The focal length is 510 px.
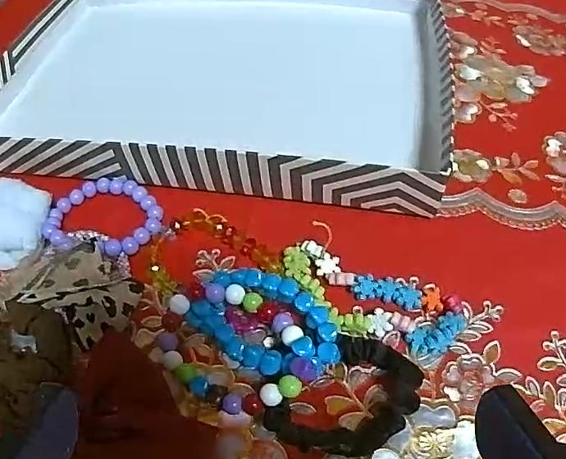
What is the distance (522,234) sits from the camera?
0.864 ft

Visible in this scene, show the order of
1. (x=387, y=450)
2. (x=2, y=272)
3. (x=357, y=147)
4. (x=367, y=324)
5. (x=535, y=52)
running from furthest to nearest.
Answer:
(x=535, y=52) → (x=357, y=147) → (x=2, y=272) → (x=367, y=324) → (x=387, y=450)

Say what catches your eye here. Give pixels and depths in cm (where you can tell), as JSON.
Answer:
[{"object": "beaded bracelets", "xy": [263, 333]}, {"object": "leopard bow", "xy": [66, 292], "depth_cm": 22.5}, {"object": "black hair tie", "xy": [362, 406]}, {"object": "empty striped box", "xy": [34, 152], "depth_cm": 28.2}]

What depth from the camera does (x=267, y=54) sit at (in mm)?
364

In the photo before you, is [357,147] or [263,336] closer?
[263,336]

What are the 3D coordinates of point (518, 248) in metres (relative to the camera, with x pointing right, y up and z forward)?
(0.129, -0.010, 0.257)

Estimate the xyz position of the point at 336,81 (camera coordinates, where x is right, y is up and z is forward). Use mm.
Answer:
(38, 103, 341)

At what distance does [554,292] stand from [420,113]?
145 mm

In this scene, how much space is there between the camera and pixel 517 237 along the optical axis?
0.26m

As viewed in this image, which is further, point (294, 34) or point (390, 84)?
point (294, 34)

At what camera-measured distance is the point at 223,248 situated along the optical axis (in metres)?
0.27

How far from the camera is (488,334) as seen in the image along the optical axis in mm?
229

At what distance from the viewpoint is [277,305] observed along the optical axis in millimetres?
229

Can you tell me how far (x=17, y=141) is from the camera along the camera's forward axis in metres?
0.28

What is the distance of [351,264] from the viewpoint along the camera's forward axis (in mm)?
256

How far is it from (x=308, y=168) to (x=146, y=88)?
0.539 feet

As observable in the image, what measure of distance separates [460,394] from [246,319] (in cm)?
10.6

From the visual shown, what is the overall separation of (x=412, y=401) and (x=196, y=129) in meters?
0.21
